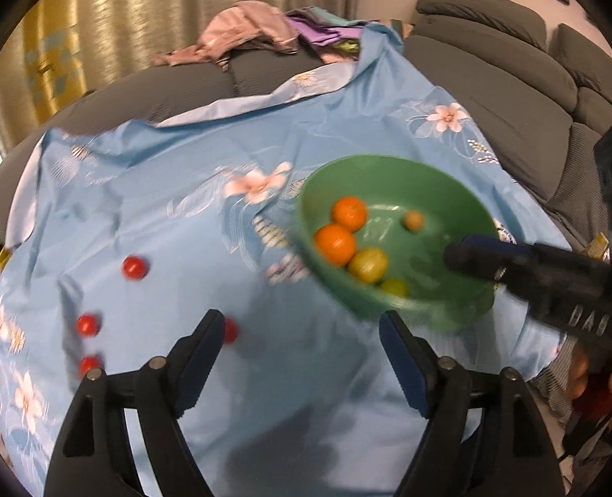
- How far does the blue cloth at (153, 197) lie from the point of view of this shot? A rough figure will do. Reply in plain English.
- From the viewpoint of this photo, the blue cloth at (153, 197) is 13 in away.
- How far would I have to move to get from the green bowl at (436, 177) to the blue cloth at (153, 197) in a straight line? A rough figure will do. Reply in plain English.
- Going straight from the green bowl at (436, 177) to the blue cloth at (153, 197) covers 16 in.
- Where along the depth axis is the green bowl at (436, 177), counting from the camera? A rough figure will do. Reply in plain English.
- The distance between the lens and the green bowl at (436, 177) is 10 in.
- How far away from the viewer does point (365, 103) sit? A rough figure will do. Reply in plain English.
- The image puts point (365, 103) at a depth of 23 in.
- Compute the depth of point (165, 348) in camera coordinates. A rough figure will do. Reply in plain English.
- The distance between the lens and point (165, 348) is 8 in.
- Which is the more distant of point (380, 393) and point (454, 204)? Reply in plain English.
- Comparing point (380, 393) with point (454, 204), the object at greater depth is point (454, 204).
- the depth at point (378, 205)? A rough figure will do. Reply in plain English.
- The camera is separated from point (378, 205) by 12 in.
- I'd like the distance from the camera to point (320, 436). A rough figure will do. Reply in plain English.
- The distance between the camera and point (320, 436) comes out to 6 in.
